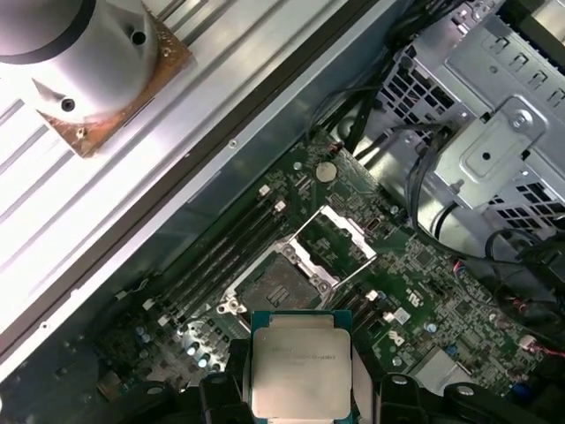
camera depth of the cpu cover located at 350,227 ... 28 cm.
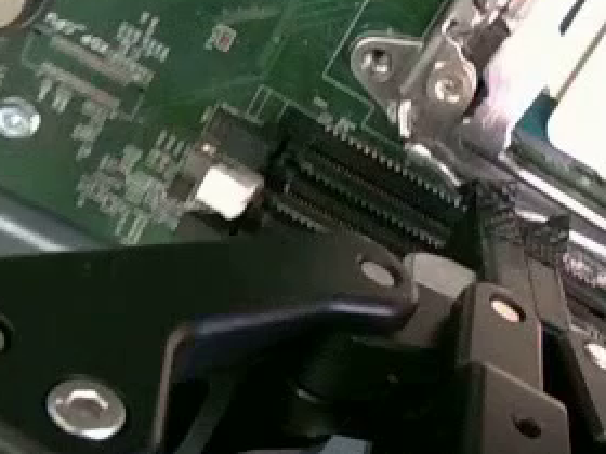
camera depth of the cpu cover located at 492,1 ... 14 cm.
